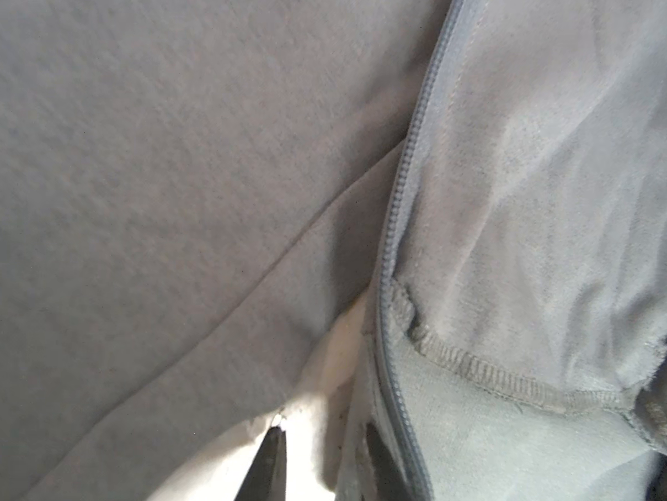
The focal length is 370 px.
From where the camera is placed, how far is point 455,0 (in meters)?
0.099

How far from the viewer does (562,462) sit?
15.2 centimetres

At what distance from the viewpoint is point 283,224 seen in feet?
0.305

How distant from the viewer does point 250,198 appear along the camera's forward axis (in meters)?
0.090

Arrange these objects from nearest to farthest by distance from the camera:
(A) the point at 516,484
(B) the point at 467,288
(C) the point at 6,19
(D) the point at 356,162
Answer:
(C) the point at 6,19
(D) the point at 356,162
(B) the point at 467,288
(A) the point at 516,484

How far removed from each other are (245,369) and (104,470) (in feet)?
0.115

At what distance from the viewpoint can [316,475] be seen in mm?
113

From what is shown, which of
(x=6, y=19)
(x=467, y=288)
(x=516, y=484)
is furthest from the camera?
(x=516, y=484)

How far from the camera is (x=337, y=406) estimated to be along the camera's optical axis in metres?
0.112

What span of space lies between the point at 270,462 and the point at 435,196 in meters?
0.076

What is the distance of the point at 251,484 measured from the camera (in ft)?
0.242

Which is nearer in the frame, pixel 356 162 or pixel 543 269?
pixel 356 162

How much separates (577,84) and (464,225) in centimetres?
6.1

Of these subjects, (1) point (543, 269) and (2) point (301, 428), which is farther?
(1) point (543, 269)

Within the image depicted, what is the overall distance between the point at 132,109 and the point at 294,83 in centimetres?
3.8

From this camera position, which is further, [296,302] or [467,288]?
[467,288]

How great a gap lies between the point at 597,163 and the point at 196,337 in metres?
0.155

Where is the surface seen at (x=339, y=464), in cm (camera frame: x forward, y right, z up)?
(11.3, 0.2, -6.0)

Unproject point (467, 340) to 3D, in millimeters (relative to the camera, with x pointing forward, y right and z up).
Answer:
(121, 43, -27)

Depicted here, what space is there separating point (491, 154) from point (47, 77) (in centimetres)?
11.1

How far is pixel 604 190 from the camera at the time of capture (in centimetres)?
15.1

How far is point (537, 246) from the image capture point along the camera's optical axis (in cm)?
13.4

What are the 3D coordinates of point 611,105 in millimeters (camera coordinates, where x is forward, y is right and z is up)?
(145, 107, 52)
